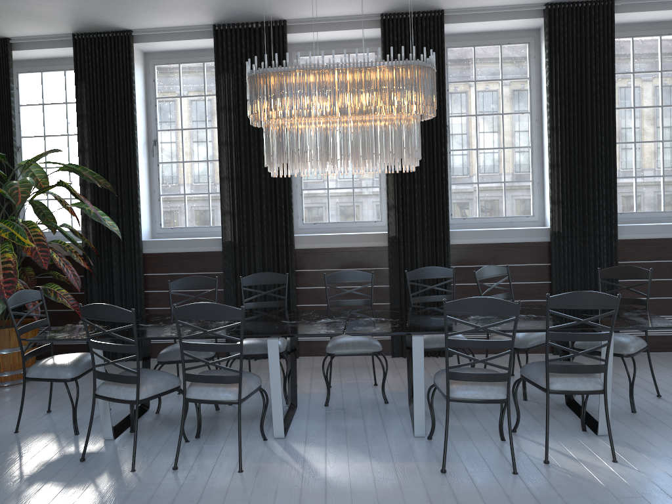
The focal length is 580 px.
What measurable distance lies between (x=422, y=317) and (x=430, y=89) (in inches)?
59.4

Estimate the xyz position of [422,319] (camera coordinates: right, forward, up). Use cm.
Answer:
(57, 387, -60)

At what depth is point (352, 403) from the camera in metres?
4.34

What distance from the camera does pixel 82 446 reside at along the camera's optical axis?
12.1 ft

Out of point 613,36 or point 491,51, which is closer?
point 613,36

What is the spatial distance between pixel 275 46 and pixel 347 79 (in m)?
2.22

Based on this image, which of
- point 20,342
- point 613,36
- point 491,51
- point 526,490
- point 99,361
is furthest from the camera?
point 491,51

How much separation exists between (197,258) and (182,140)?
130 cm

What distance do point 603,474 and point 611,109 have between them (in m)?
3.53

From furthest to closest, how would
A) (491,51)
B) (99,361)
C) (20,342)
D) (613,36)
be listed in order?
(491,51) > (613,36) > (20,342) > (99,361)

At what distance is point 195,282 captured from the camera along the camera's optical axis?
4.70 meters

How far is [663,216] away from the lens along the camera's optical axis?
5.77 m

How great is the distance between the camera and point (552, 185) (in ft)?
18.0

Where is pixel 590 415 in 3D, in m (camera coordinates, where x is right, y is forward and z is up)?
(1.65, 3.76, -1.21)

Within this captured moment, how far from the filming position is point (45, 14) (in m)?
5.25

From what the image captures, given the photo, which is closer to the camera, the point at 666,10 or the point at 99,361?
the point at 99,361

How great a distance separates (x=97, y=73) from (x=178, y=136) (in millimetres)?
984

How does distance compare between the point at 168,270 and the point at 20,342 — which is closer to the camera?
the point at 20,342

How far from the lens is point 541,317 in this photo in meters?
3.77

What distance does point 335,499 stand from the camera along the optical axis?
2.89 metres

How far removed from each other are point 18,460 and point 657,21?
6.52 metres

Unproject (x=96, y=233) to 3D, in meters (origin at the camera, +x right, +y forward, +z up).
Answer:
(-2.42, 5.89, -0.05)

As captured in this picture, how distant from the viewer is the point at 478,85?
19.4 ft
